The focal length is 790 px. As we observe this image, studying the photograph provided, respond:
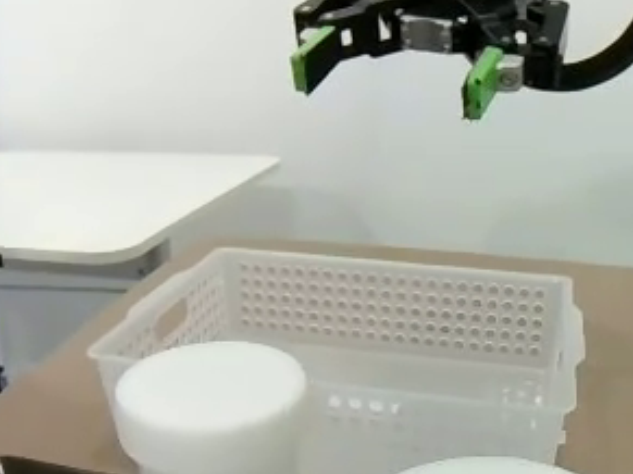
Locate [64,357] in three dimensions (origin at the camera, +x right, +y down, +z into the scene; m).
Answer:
(-0.208, 0.094, 0.619)

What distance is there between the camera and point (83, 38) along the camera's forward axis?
1.614 metres

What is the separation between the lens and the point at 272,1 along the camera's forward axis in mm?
1481

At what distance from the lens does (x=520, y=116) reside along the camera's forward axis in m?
1.422

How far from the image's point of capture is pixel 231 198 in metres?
1.190

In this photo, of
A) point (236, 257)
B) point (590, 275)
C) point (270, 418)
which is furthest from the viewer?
point (590, 275)

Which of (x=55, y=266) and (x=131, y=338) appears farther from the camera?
(x=55, y=266)

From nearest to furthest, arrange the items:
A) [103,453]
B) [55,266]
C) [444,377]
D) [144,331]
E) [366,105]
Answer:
1. [103,453]
2. [144,331]
3. [444,377]
4. [55,266]
5. [366,105]

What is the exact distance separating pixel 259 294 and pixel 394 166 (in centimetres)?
91.6

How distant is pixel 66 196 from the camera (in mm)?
1162

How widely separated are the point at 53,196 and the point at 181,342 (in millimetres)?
667

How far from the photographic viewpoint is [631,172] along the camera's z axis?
54.81 inches

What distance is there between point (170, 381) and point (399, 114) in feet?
4.346

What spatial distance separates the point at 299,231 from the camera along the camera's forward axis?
158.9 cm

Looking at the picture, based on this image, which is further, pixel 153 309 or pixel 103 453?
pixel 153 309

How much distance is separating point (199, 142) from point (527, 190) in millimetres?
666

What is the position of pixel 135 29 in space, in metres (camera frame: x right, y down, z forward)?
(-0.381, -0.429, 1.574)

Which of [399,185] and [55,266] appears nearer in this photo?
[55,266]

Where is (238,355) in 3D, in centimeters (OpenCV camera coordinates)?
(-2.2, 3.2, 21.4)

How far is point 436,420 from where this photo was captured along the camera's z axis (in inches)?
15.93

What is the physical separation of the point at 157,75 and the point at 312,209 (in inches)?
16.78

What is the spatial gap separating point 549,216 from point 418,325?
3.052 feet

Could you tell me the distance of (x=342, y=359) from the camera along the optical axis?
2.012 ft
